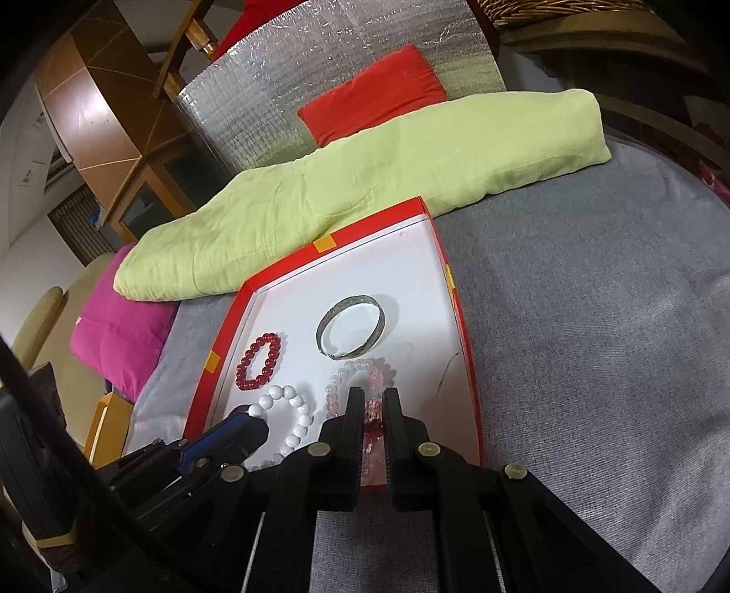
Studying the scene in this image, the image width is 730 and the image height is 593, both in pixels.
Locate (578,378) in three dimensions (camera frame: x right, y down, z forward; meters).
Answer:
(0.121, 0.033, 0.128)

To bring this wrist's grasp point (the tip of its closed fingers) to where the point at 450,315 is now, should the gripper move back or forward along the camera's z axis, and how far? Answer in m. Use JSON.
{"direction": "forward", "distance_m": 0.068}

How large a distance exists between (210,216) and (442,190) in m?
0.459

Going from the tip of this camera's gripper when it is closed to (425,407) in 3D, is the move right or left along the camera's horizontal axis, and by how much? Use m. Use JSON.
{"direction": "right", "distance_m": 0.033}

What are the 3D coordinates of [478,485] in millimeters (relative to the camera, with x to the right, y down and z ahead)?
(31, 47, 66)

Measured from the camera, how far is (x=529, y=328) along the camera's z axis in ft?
0.539

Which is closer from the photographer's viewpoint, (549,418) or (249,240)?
(549,418)

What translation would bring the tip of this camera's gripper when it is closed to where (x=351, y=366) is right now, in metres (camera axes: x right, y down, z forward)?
(-0.015, -0.003, 0.079)

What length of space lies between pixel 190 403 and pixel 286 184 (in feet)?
1.169

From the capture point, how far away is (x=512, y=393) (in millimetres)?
144

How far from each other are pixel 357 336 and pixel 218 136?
0.972 m

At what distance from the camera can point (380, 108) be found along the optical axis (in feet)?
1.936

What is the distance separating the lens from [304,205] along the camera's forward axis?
0.340 metres

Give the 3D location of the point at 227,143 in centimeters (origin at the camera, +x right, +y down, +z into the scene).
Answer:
(-50.0, -62.6, 74.5)

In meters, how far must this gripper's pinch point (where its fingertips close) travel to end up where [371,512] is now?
0.075

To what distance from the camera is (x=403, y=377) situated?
184 millimetres

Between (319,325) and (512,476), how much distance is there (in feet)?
0.683

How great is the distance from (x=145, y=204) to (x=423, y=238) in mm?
1035

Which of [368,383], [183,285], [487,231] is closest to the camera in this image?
[368,383]

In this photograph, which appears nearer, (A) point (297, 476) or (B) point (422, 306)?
(A) point (297, 476)

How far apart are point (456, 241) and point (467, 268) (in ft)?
0.150

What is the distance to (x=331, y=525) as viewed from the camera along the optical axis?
0.139 m

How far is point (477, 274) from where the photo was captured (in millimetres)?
216

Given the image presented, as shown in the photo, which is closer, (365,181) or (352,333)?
(352,333)

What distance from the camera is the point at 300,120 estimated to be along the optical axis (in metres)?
0.705

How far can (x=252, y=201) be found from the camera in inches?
15.51

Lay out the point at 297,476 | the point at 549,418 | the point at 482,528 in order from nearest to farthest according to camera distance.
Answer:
the point at 482,528 < the point at 297,476 < the point at 549,418
